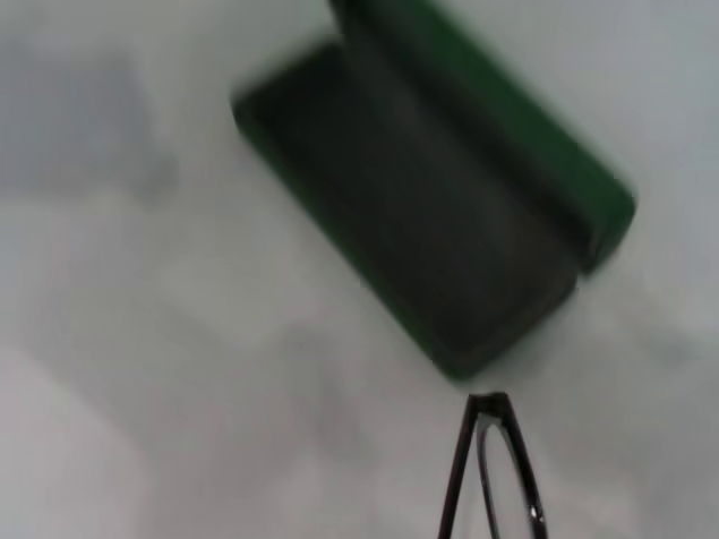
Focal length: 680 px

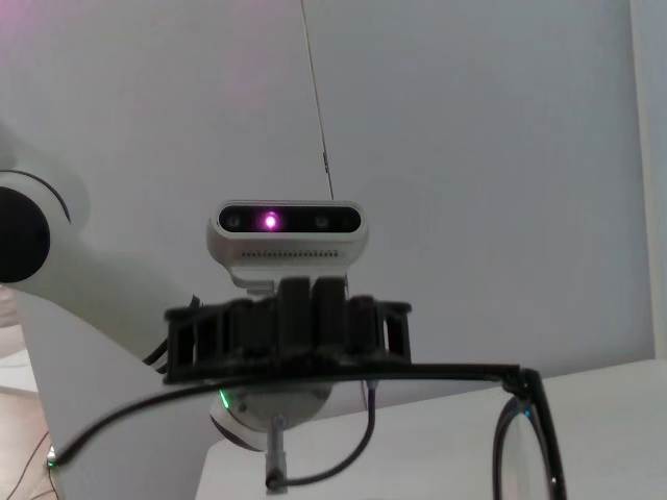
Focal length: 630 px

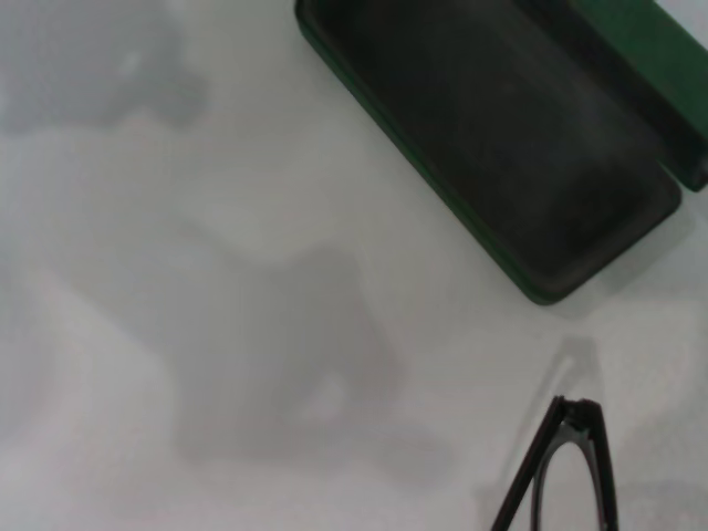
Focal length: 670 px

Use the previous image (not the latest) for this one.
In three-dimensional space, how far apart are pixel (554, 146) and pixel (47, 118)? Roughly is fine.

Roughly 610 mm in a straight line.

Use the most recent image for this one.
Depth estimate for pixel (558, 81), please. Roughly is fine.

It's about 237 mm away.

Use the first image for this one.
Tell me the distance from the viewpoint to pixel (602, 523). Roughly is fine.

About 238 mm from the camera.

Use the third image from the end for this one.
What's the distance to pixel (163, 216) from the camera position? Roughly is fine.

The depth is 289 mm.

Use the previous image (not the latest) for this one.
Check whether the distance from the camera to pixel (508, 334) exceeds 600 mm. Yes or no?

Yes

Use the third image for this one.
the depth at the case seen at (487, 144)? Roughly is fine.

The camera is 236 mm from the case seen at (487, 144).

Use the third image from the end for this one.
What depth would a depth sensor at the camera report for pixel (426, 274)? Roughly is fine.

It's about 271 mm away.

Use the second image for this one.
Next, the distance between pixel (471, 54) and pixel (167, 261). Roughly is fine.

Approximately 448 mm.

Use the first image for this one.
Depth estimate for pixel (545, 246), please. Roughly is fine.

Approximately 276 mm.

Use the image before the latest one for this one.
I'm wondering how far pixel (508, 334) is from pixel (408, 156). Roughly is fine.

That's roughly 279 mm.

